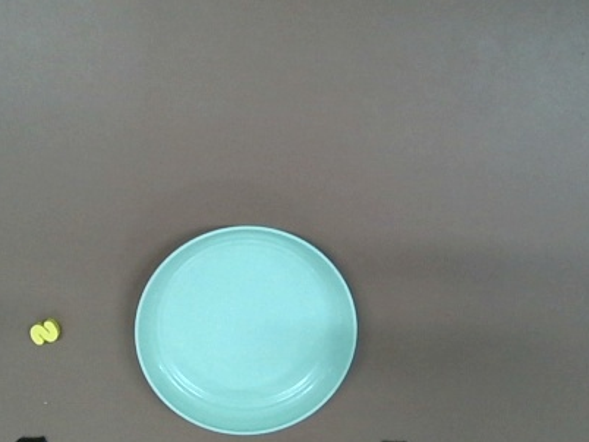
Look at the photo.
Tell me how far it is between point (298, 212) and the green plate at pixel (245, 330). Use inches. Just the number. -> 4.7
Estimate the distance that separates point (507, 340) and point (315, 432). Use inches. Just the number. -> 8.2
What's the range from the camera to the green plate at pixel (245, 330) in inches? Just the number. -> 20.6
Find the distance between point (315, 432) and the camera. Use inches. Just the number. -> 21.8
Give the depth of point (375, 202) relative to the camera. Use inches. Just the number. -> 20.4
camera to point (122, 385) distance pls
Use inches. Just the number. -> 20.7
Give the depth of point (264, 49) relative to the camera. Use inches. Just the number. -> 19.0
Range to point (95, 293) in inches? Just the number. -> 19.9
